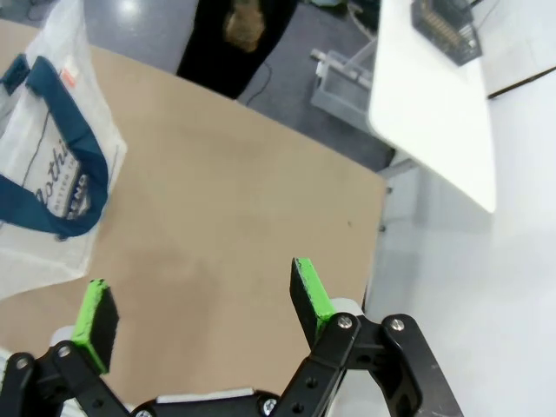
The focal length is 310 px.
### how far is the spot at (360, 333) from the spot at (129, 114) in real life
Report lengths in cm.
~57.2 cm.

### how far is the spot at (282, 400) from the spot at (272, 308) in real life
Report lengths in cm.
~46.9 cm.

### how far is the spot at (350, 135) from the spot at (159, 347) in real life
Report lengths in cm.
~158.0 cm.

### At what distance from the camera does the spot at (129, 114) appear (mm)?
~525 mm.

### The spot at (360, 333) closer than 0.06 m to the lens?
No.

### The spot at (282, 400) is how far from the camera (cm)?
~7.1 cm.

